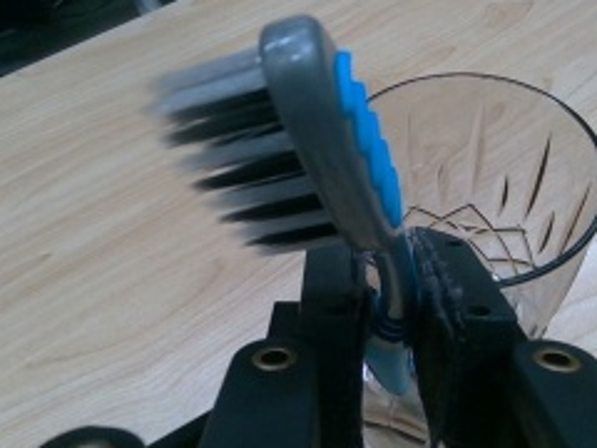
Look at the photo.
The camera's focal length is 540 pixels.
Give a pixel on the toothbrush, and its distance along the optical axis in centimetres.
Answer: <314, 143>, 5.9 cm
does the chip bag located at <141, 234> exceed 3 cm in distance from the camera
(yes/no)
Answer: I don't see a chip bag.
